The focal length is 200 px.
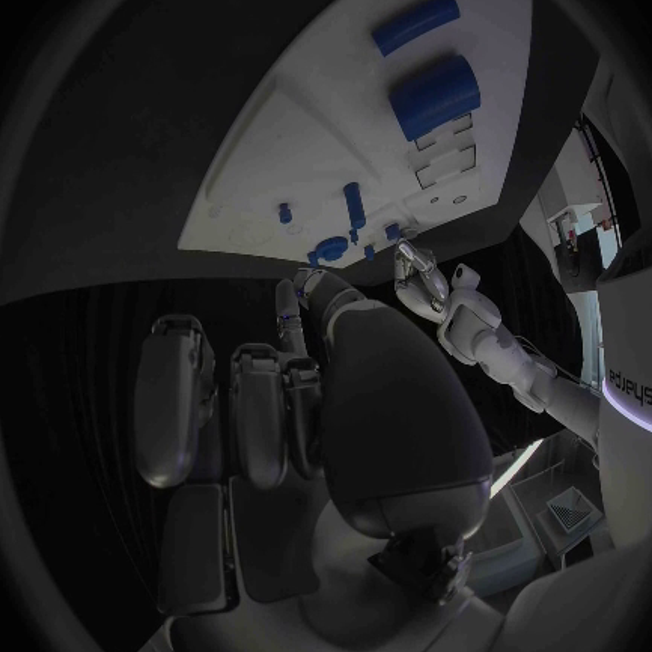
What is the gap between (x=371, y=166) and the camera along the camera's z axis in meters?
0.183

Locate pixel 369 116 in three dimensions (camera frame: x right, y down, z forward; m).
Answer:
(0.034, -0.136, 0.128)

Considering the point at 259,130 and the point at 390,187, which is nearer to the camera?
the point at 259,130

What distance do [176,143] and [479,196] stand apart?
0.395 m

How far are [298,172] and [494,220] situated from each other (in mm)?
490

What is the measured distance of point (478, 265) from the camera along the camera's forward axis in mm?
965

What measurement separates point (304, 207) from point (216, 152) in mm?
105

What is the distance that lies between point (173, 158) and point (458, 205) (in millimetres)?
383

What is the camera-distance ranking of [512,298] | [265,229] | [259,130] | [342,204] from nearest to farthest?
1. [259,130]
2. [342,204]
3. [265,229]
4. [512,298]

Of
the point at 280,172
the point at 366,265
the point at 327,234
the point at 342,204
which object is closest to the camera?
the point at 280,172

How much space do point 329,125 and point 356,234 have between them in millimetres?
196

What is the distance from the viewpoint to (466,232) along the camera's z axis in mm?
425

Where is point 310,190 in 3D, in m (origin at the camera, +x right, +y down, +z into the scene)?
(-0.016, -0.109, 0.187)

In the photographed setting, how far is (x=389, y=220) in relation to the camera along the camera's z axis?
0.989ft

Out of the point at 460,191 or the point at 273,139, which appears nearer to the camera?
the point at 273,139

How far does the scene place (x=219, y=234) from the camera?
233mm

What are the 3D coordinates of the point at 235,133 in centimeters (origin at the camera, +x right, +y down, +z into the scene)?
(-6.8, -11.5, 11.6)

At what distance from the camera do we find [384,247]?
1.436 feet

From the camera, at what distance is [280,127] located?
0.113 meters

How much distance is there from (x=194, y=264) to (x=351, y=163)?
0.887 ft

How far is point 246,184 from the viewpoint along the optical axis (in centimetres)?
15.4

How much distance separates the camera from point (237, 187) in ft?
0.503

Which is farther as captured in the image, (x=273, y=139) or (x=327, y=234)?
(x=327, y=234)
